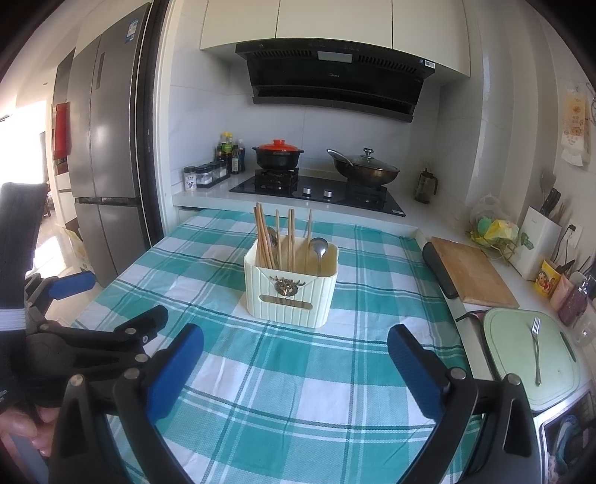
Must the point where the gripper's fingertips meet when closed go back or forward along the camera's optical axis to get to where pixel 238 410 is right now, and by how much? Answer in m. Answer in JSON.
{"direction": "forward", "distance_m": 0.144}

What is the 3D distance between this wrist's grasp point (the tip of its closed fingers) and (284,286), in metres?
0.25

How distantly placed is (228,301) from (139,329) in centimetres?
36.4

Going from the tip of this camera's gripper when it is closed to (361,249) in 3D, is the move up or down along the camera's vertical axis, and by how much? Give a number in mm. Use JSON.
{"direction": "up", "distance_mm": 63}

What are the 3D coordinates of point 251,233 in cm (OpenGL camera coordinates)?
(-14.1, 7.9, -73.9)

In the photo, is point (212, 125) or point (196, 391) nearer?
point (196, 391)

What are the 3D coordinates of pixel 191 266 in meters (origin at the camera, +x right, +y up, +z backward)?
(-0.271, -0.022, -0.562)

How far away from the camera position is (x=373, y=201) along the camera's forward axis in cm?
96.4

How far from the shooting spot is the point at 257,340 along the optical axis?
392mm

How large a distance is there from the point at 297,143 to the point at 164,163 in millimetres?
769

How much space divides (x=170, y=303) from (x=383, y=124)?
131.6cm

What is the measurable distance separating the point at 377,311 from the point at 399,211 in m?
0.57

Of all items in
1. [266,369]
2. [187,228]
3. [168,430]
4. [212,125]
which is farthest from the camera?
[212,125]

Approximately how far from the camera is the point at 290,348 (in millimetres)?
383

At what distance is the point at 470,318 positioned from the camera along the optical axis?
364mm

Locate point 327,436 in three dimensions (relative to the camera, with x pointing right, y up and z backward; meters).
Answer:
(0.047, -0.252, -0.248)

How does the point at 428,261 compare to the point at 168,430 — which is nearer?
the point at 168,430

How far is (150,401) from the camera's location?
5.8 cm

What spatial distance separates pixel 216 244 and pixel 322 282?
0.41 meters

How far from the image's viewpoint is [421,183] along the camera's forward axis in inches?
43.07

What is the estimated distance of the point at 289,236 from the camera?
470mm

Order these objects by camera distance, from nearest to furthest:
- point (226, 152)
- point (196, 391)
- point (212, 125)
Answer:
point (196, 391), point (212, 125), point (226, 152)

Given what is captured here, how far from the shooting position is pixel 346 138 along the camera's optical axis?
1.16 m

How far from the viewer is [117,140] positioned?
2.380ft

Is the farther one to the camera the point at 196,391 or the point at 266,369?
the point at 266,369

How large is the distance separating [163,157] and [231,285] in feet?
2.17

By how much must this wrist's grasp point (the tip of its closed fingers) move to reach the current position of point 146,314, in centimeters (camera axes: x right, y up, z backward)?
(-10.1, -0.2, 0.0)
